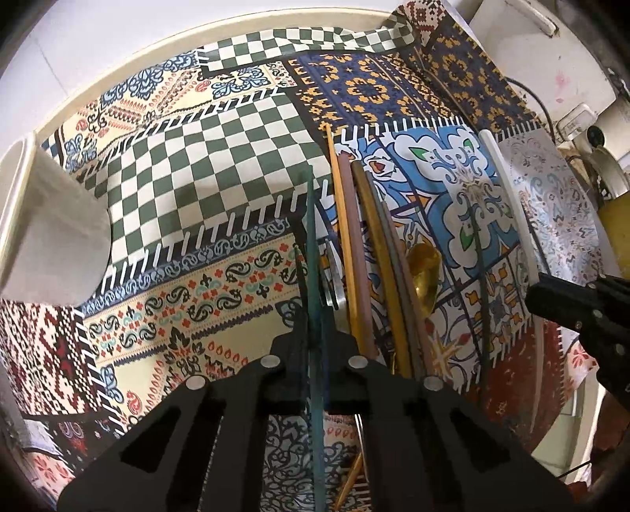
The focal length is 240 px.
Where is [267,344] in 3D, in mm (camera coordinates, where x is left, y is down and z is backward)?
(26, 50, -124)

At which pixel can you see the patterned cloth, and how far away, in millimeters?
(221, 284), 129 millimeters

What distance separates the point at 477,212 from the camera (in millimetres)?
165

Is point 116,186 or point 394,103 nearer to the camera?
point 116,186

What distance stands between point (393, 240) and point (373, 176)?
4.9cm

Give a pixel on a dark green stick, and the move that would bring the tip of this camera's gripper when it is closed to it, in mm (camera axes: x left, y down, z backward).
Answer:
(312,244), offset (1, -40, -5)

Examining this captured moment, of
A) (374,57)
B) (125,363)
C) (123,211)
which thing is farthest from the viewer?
(374,57)

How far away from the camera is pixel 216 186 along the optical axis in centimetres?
14.2

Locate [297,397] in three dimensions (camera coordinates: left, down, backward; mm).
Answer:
(6, 46, -68)

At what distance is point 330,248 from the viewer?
0.466 ft

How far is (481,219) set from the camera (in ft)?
0.539

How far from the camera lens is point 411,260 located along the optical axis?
0.135 metres

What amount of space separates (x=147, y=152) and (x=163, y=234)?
7.5cm

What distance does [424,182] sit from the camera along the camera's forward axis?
0.162m

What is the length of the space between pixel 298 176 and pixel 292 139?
33mm

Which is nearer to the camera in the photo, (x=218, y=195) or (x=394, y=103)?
(x=218, y=195)

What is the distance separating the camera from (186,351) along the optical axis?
0.381 feet

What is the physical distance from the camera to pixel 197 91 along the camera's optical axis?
162mm

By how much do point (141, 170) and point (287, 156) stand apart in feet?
0.365
